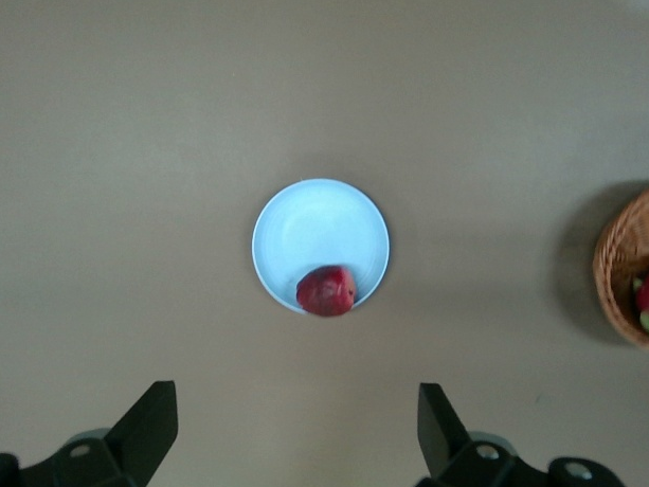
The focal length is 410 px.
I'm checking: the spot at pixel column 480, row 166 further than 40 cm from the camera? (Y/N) Y.
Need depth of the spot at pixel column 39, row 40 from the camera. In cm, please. Close to 59.2 cm.
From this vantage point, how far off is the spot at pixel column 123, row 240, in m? Somewhere near 0.626 m.
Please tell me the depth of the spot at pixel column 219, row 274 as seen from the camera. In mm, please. Roughly 628 mm.
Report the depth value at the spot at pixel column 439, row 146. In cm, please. The depth is 59.3 cm.
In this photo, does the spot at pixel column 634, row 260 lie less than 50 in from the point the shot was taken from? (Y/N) Y.
